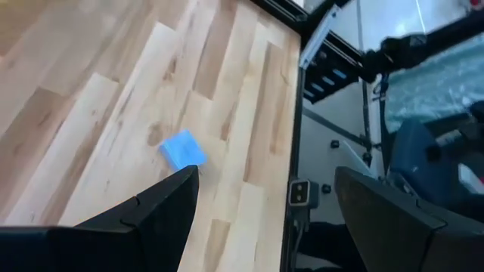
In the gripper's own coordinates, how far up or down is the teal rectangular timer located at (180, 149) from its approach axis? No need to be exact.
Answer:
down by 8 centimeters
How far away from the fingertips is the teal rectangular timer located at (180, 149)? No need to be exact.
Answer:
25 centimeters
